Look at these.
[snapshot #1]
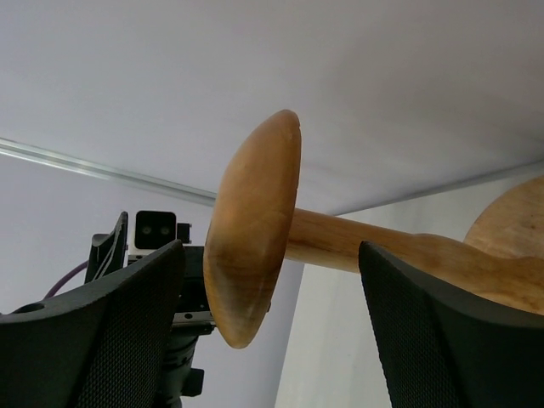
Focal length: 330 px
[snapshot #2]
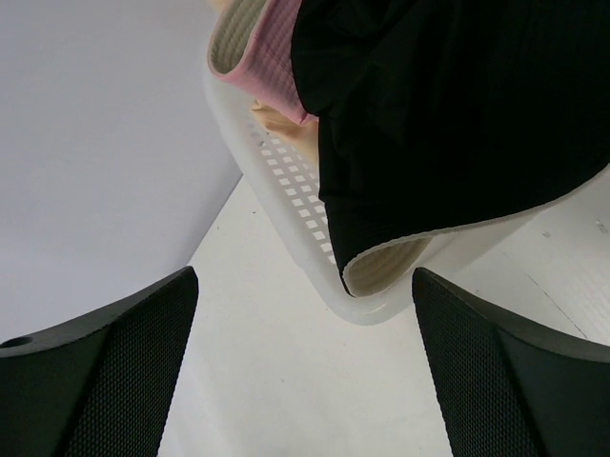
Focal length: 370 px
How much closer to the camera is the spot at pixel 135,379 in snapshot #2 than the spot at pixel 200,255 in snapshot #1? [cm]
21.1cm

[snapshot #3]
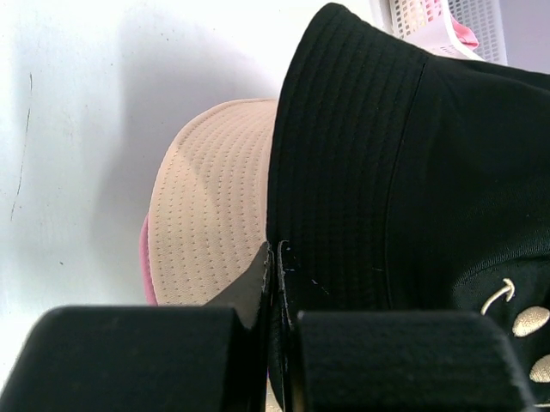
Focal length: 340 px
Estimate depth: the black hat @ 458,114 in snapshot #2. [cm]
21.2cm

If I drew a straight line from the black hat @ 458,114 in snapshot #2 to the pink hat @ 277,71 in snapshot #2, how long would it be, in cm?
11.8cm

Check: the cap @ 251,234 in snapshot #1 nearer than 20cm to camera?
yes

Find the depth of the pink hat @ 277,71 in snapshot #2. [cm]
24.9cm

